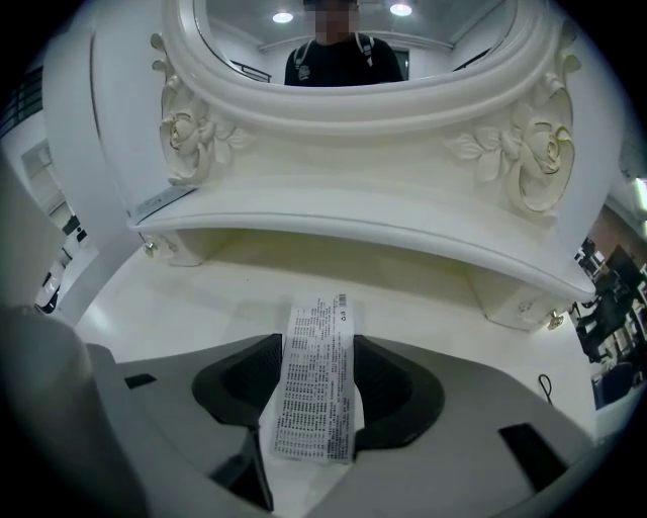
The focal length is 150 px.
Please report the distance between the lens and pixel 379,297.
Estimated at 152mm.

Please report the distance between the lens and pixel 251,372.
Estimated at 62mm.

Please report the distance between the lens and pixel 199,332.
Estimated at 122mm.

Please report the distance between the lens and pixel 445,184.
Estimated at 136mm.

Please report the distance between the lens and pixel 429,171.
Estimated at 134mm.

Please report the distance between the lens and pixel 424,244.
Estimated at 77mm.

